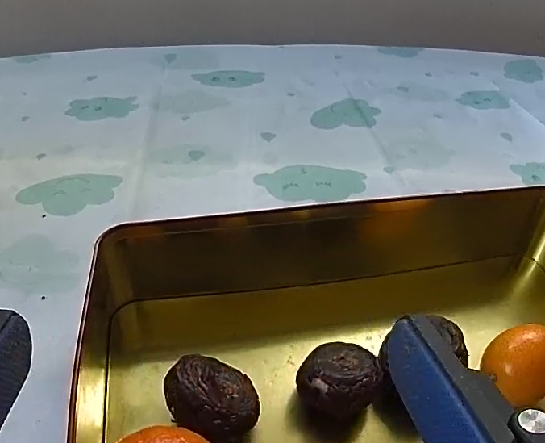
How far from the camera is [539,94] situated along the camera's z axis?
0.463 meters

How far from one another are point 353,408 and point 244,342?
0.061 metres

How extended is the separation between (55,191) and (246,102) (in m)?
0.182

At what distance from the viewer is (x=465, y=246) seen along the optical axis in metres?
0.248

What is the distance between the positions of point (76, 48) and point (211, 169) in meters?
0.409

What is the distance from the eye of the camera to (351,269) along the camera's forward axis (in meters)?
0.241

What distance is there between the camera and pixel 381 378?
188 millimetres

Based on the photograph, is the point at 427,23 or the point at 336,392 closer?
the point at 336,392

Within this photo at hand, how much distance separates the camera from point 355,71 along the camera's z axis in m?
0.472

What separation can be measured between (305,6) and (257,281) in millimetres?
476

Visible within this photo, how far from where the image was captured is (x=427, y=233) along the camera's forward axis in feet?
0.780

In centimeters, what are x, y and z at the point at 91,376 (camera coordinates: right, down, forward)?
(-6.3, 5.6, 16.3)

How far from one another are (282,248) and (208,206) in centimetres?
8.7

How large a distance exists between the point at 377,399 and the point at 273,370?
0.152ft

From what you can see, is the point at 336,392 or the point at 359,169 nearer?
the point at 336,392

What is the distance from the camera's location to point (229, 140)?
0.359m

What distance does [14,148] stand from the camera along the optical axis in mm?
342

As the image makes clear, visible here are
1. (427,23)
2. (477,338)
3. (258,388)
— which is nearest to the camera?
(258,388)

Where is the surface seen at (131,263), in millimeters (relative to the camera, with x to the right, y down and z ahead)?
(-61, 19, 211)

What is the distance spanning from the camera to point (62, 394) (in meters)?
0.188

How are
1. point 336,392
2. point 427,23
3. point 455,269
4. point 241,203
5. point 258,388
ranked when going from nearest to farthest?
1. point 336,392
2. point 258,388
3. point 455,269
4. point 241,203
5. point 427,23

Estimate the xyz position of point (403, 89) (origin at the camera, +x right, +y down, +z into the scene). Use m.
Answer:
(0.126, -0.122, 0.447)

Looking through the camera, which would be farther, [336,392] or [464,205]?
[464,205]
